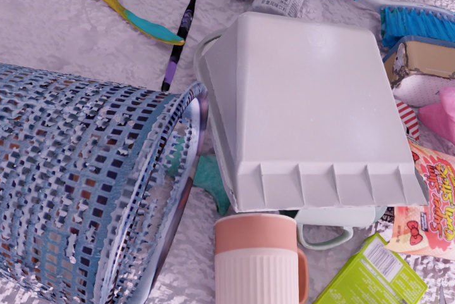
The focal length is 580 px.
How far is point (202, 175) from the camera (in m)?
0.607
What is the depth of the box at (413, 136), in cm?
70.9
